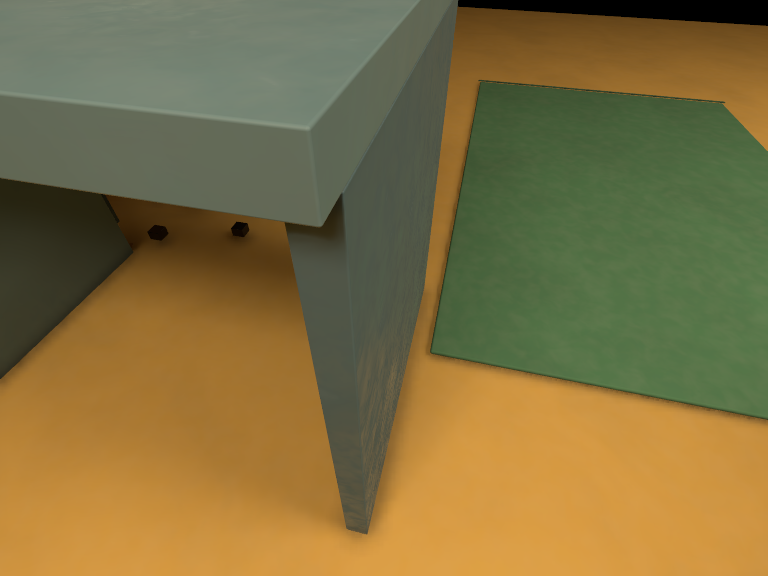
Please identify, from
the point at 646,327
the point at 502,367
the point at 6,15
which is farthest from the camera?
the point at 646,327

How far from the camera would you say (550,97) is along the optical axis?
2.19m

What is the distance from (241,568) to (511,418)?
59.5 cm

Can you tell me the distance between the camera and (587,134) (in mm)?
1866

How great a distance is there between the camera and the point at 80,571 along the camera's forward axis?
2.226 feet

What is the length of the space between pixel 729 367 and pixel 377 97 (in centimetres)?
114.1

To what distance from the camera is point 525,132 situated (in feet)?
6.15

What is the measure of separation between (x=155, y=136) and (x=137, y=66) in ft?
0.20

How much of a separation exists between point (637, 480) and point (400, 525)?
48.1 cm

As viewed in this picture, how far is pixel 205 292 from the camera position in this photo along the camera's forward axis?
114.4 cm

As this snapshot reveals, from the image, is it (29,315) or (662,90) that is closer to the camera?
(29,315)

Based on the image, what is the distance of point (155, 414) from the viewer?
34.65 inches

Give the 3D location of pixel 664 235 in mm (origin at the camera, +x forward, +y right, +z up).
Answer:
(1327, 934, 175)

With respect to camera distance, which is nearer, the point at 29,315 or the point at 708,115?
the point at 29,315

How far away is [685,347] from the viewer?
1.00m

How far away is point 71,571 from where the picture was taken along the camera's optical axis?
26.71 inches

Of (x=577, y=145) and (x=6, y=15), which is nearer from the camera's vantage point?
(x=6, y=15)

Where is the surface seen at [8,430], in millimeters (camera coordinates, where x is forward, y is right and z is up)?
(851, -801, -304)

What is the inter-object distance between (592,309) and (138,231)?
143.9cm

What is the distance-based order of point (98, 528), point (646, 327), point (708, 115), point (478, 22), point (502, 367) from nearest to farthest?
point (98, 528), point (502, 367), point (646, 327), point (708, 115), point (478, 22)

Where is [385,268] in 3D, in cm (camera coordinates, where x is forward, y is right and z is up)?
(40.3, 0.2, 2.0)

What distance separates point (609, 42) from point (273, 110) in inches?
151.22

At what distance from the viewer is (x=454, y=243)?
1.28 metres
